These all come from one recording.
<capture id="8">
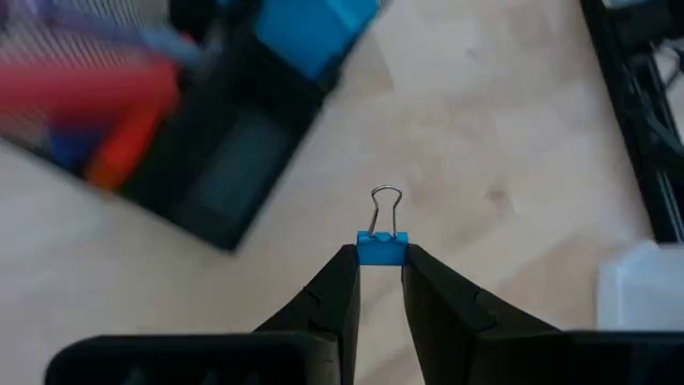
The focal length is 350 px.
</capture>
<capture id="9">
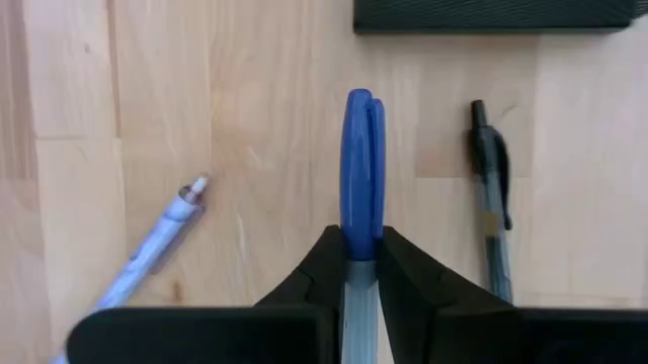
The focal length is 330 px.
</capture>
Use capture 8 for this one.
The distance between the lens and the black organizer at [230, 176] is 22 cm.
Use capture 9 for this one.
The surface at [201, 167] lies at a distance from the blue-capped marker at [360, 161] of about 9 cm.
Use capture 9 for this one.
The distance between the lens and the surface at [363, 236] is 10 cm.
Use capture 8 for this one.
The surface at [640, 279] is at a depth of 32 cm.
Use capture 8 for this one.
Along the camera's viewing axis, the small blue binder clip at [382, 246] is 10 cm out.
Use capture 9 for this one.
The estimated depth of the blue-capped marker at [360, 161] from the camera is 10 cm.
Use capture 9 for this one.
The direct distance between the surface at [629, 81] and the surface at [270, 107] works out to 15 cm.
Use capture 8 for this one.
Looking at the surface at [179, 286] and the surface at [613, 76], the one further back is the surface at [613, 76].
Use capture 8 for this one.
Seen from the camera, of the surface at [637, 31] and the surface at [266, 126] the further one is the surface at [637, 31].
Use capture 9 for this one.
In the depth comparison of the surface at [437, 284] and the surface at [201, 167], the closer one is the surface at [437, 284].
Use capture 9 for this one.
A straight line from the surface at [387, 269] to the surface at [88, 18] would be 18 cm long.
